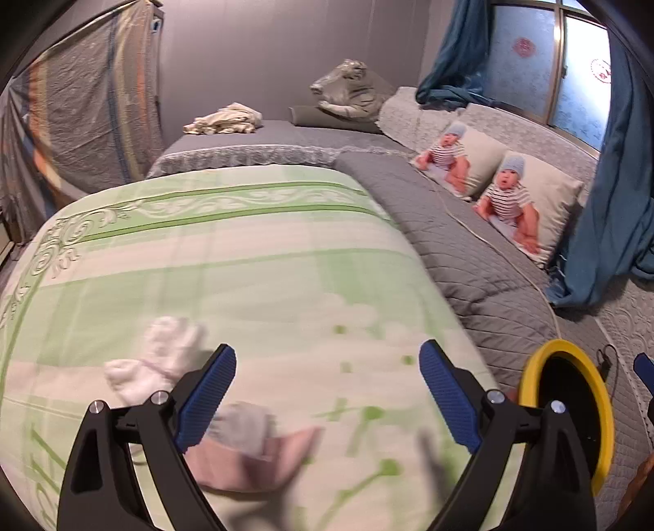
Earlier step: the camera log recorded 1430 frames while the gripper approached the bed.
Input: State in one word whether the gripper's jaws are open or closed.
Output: Open
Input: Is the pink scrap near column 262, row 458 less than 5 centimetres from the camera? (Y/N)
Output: N
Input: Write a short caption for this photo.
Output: Gripper reaching towards clothes on a bed
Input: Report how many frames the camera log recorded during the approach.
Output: The camera log recorded 1430 frames during the approach.
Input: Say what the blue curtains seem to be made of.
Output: Woven fabric
